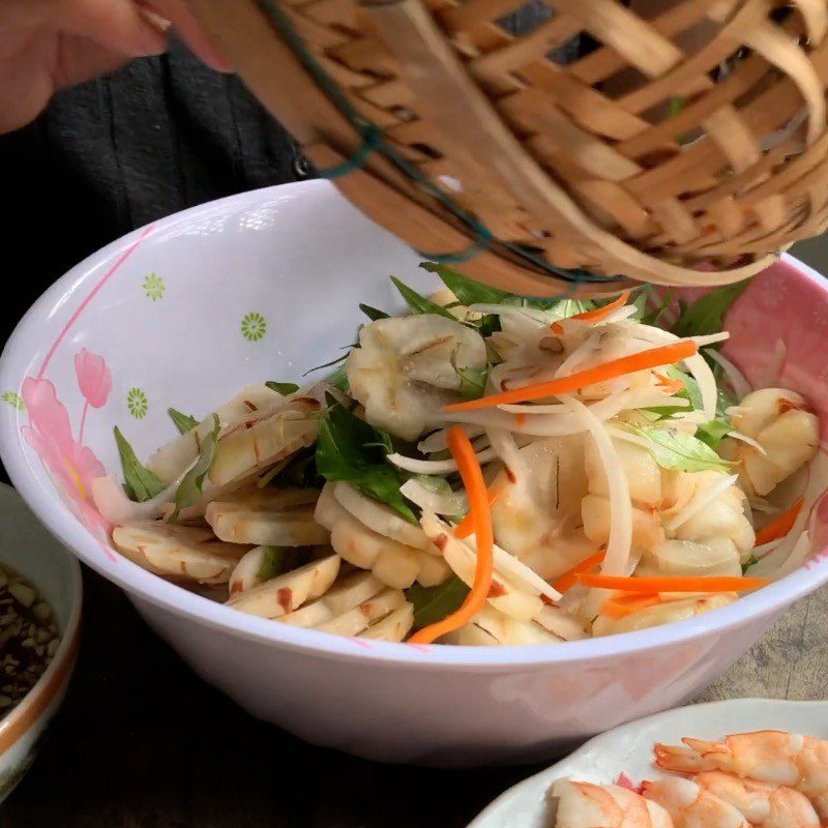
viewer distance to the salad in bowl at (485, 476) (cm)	43.7
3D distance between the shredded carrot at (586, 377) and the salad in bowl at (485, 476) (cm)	4.4
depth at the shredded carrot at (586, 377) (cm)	42.6
